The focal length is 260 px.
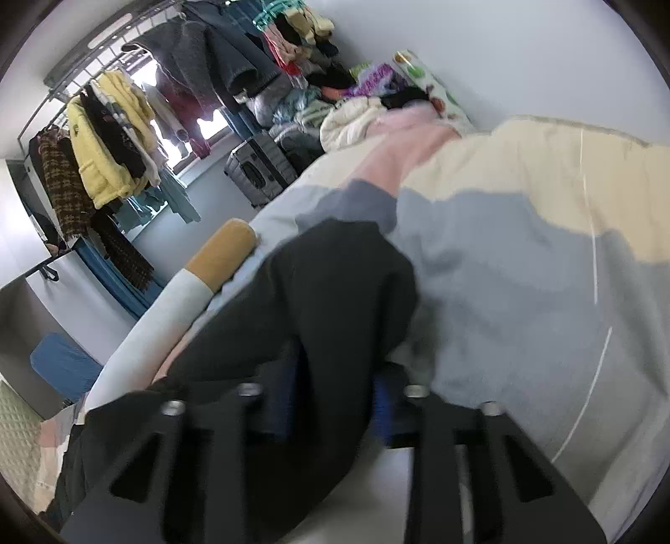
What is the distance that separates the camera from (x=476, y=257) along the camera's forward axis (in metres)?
0.156

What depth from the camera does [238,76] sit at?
850 mm

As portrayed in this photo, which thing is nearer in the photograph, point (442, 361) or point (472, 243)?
point (442, 361)

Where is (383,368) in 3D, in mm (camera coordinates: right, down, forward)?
(22, 40, 106)

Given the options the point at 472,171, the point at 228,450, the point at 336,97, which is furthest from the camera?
the point at 336,97

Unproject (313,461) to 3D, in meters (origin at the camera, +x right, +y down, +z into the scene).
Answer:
(-0.008, 0.085, 0.097)

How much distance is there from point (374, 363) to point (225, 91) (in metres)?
1.348

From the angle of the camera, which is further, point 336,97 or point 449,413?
point 336,97

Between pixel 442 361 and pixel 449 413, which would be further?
pixel 442 361

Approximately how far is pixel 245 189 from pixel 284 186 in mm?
459

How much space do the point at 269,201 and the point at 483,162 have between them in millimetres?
1481

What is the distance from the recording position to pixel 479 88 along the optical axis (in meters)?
0.840

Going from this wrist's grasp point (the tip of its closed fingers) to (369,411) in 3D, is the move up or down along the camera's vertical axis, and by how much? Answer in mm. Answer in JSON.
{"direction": "down", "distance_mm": 24}

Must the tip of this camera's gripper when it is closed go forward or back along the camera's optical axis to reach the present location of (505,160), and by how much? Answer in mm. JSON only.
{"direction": "forward", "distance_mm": 59}

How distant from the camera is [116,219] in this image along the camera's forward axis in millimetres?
1000

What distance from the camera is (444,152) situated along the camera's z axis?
270 millimetres

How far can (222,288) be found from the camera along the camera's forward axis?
0.382 metres

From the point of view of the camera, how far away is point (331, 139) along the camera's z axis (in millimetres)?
1290

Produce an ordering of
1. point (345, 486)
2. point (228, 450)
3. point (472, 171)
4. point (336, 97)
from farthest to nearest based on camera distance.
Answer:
1. point (336, 97)
2. point (472, 171)
3. point (345, 486)
4. point (228, 450)

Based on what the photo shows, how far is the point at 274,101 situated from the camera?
135.1cm

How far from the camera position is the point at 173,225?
5.707 ft

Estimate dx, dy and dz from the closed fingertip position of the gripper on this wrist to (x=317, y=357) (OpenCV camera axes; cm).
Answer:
(-0.7, -0.1, -1.8)

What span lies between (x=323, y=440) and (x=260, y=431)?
47mm

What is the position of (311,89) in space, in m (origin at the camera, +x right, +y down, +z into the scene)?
(-0.123, -1.146, 1.275)

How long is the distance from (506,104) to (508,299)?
126.9 centimetres

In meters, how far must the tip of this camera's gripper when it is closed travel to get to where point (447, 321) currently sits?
0.070

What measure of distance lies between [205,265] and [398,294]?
0.342m
